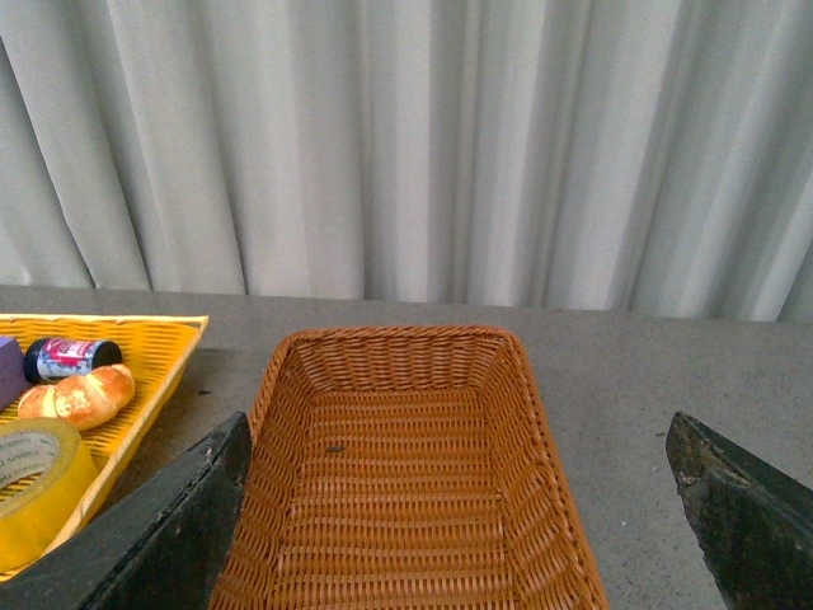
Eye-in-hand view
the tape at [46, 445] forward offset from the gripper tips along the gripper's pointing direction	8.5 in.
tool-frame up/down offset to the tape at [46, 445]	8.8 in down.
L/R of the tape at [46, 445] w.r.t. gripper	Left.
